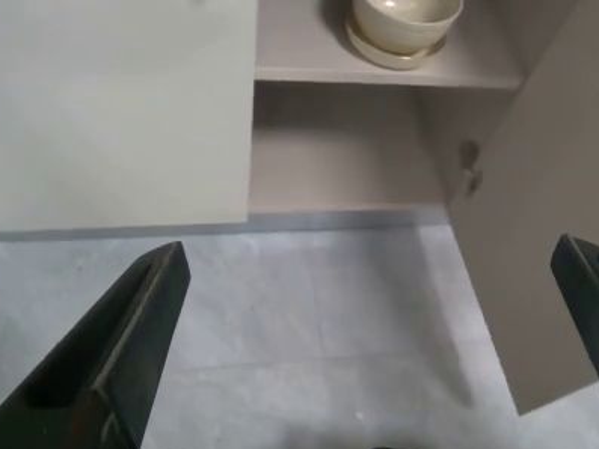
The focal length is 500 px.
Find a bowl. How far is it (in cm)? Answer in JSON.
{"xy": [403, 24], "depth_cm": 57.2}
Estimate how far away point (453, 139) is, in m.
0.872
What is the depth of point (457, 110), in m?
0.845
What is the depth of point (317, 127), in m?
0.941
